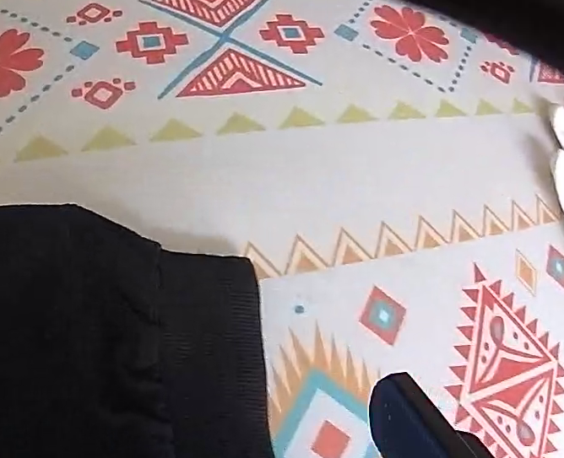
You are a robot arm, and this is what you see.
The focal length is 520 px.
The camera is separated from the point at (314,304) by 8.4 inches.
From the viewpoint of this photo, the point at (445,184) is 10.2 inches away.
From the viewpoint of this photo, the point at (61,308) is 6.5 inches away.
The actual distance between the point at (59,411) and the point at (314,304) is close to 4.3 inches.
